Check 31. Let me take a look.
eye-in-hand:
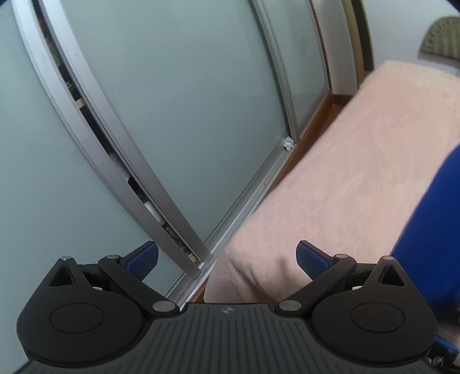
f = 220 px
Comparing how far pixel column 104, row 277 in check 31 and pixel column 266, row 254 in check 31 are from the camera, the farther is pixel column 266, row 254 in check 31.
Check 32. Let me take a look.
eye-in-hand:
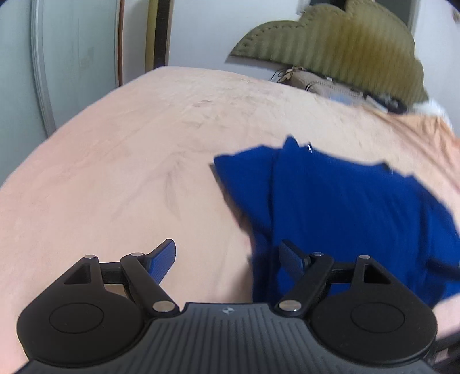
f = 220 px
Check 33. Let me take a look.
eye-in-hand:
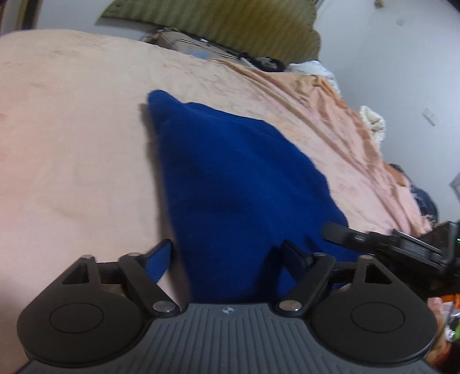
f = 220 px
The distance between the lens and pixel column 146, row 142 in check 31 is 0.490 m.
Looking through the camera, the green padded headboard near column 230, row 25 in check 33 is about 1.210 m away.
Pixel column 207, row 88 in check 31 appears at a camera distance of 0.583 m.
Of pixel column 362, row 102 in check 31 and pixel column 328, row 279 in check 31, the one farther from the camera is pixel column 362, row 102 in check 31.
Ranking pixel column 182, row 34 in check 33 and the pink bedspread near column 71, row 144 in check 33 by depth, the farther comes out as pixel column 182, row 34 in check 33.
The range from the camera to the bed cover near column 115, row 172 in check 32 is 0.232 m.
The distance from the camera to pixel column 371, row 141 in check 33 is 0.692 m.
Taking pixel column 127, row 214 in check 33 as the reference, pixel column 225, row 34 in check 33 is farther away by 1.116 m.
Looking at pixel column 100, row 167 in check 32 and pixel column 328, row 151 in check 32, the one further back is pixel column 328, row 151 in check 32.
